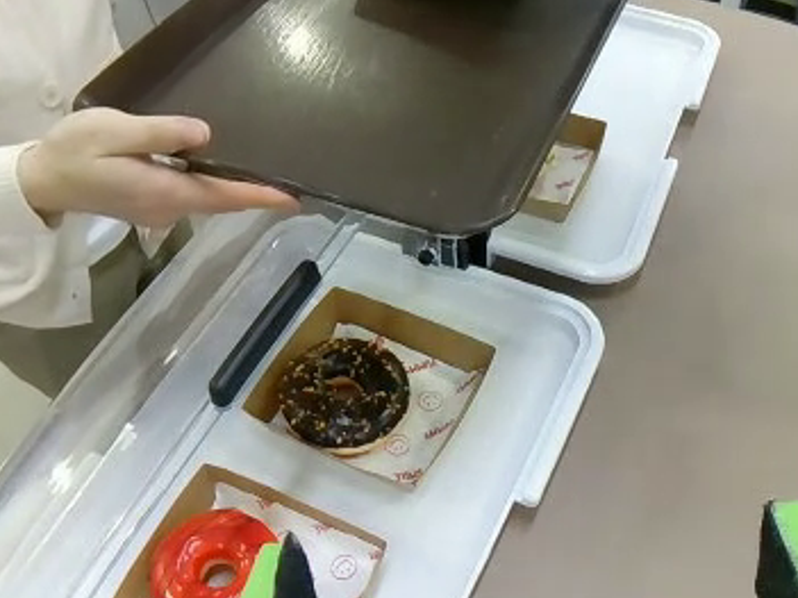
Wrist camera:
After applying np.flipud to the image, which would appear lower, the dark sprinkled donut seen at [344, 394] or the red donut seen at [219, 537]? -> the dark sprinkled donut
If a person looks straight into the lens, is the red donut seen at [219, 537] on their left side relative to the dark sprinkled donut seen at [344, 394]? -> no
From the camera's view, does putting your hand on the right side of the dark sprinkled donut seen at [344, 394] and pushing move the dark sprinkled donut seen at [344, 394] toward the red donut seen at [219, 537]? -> yes
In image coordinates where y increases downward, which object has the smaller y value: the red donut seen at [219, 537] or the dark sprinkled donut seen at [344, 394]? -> the dark sprinkled donut
